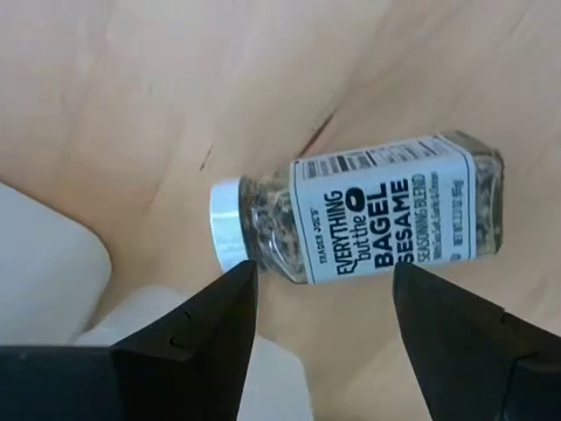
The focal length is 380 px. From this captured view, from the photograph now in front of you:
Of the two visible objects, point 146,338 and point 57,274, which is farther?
point 57,274

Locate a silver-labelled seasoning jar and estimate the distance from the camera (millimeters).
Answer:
(371, 219), 127 millimeters

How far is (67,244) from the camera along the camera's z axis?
0.567 feet

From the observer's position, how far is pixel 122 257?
20.0 centimetres

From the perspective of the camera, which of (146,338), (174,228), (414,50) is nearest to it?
(146,338)

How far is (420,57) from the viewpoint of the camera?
6.09 inches

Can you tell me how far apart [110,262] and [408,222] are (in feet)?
0.503

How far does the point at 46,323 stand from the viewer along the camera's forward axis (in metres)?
0.144

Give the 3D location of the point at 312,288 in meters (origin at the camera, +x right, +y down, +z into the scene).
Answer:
(0.017, 0.041, 0.201)

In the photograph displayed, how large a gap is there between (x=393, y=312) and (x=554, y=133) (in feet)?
0.374

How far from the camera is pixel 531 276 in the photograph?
0.629 ft

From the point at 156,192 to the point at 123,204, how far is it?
0.062 ft

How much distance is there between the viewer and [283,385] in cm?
18.8

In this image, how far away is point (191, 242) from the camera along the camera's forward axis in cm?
19.4

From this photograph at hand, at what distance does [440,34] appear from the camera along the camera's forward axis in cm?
15.1

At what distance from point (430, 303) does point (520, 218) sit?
130 millimetres

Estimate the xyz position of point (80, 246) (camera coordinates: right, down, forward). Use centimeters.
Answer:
(-9.5, 1.7, 17.9)

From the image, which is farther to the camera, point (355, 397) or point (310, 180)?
point (355, 397)
